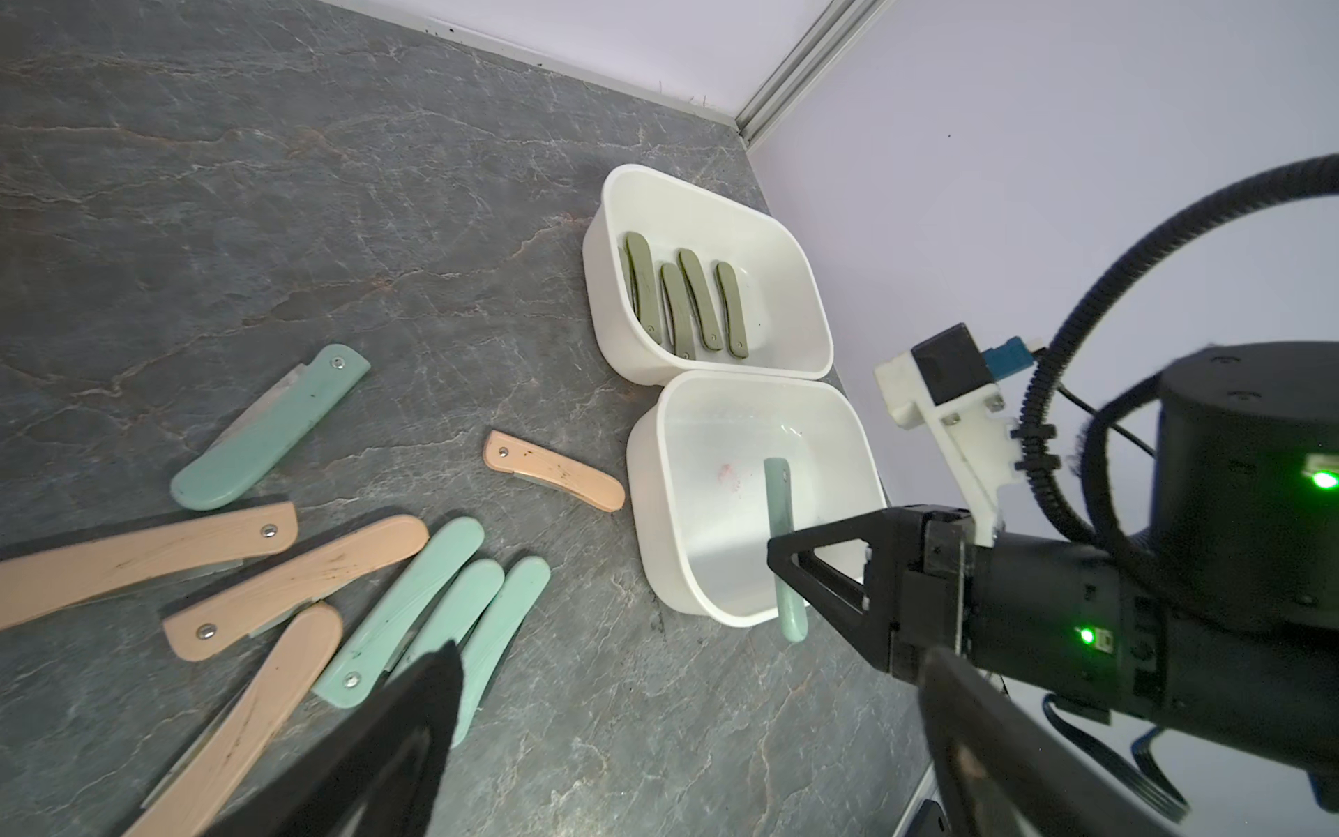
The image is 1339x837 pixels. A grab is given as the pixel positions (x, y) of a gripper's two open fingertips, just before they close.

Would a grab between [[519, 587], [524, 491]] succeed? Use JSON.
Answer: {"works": false, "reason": "misses"}

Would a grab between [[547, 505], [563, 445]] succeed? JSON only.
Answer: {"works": true}

